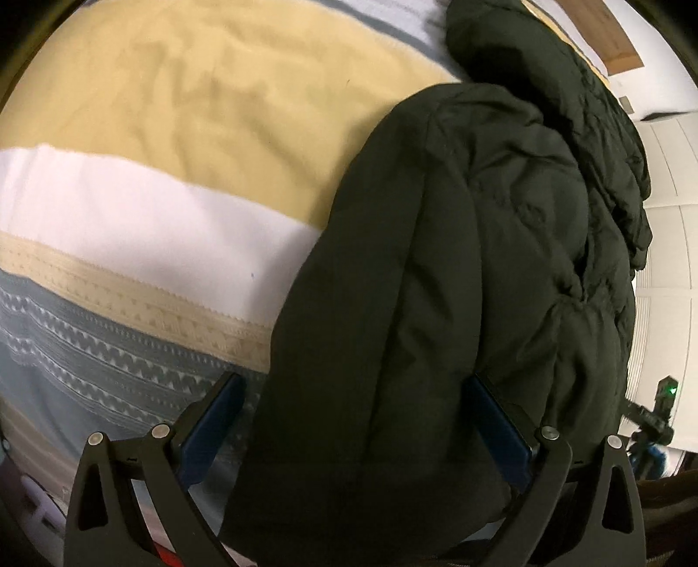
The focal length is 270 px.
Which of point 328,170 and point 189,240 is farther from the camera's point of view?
point 328,170

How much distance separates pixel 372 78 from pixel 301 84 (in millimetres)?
50

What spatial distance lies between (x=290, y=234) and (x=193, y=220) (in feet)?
0.154

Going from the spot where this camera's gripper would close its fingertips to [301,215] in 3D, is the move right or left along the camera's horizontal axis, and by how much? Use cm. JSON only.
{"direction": "left", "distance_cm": 2.5}

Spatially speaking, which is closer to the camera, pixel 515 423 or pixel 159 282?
pixel 515 423

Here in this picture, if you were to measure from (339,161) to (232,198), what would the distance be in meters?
0.059

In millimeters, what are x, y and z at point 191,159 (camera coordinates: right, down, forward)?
(-80, -68, 103)

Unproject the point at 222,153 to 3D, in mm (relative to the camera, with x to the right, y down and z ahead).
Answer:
(-65, -71, 108)

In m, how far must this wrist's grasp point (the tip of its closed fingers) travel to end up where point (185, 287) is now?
0.087

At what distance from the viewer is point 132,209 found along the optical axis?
0.290 feet

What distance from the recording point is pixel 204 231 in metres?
0.105

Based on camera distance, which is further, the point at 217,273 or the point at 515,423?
the point at 217,273

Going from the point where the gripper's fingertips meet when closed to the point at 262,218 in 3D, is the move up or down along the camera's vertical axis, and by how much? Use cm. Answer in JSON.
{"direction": "up", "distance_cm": 7.1}

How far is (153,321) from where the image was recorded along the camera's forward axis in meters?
0.092

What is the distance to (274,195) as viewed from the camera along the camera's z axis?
0.119 meters

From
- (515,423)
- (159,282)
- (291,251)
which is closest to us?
(515,423)

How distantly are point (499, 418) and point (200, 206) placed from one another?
0.479 feet

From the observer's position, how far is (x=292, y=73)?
11.6 cm

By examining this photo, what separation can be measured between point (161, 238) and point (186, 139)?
54mm

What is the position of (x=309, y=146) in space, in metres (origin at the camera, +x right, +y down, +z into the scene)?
(-0.023, -0.078, 0.124)

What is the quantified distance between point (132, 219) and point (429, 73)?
0.223 metres

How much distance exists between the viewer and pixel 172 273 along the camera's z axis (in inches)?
3.85

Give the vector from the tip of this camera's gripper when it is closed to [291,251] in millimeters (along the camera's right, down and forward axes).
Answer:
(-28, -56, -9)

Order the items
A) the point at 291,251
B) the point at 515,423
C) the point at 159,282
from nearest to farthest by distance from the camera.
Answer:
the point at 515,423
the point at 159,282
the point at 291,251

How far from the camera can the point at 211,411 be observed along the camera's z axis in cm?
7.7

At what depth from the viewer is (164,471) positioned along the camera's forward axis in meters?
0.044

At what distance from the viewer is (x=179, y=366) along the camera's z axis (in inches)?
3.74
